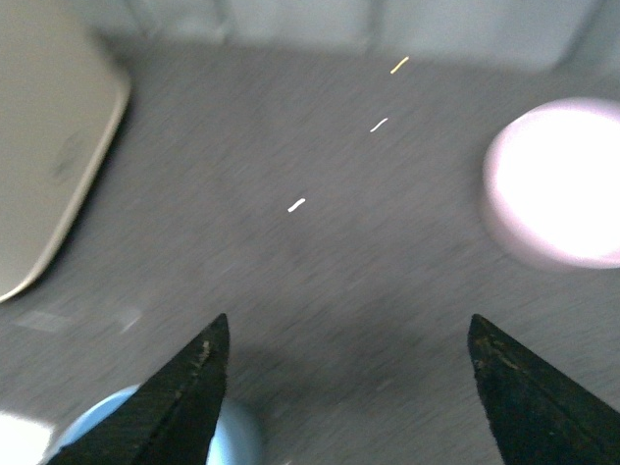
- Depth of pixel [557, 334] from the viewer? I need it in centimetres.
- Approx. 25.8 cm.
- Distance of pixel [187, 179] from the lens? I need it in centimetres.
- Approx. 33.3 cm.
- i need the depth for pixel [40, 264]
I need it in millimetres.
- Approx. 293 mm.
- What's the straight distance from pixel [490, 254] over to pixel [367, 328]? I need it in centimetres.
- Approx. 10.5 cm.
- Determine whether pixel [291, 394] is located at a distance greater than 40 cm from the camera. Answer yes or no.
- No.
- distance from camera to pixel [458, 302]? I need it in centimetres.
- Approx. 27.2 cm.
